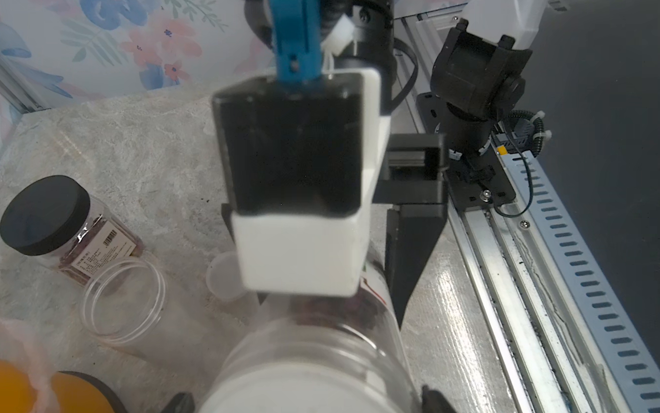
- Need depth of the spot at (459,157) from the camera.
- The camera is 44.2 cm from the spot at (459,157).
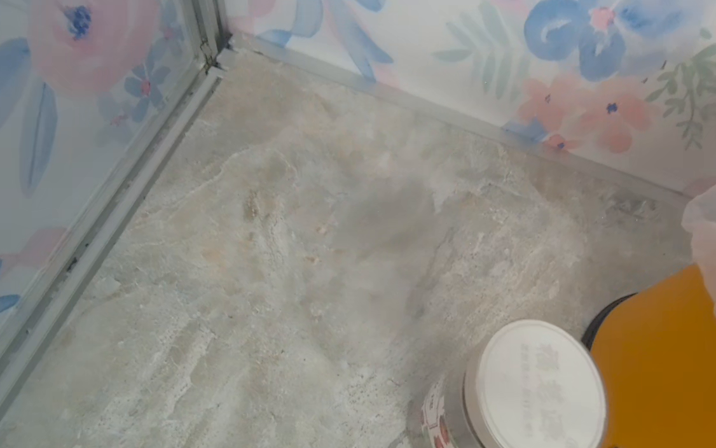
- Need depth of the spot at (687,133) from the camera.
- The camera is 42.1 cm from the spot at (687,133).
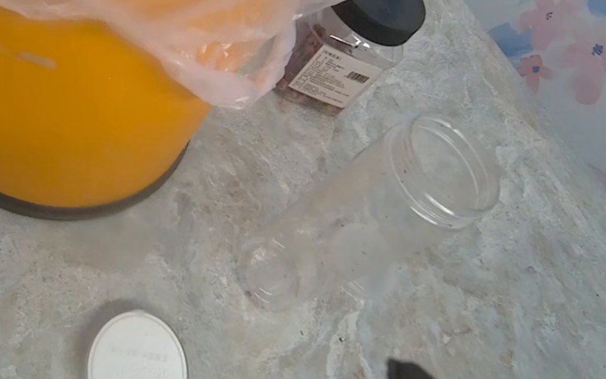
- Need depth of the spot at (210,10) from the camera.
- The camera is 17.3 cm from the spot at (210,10).
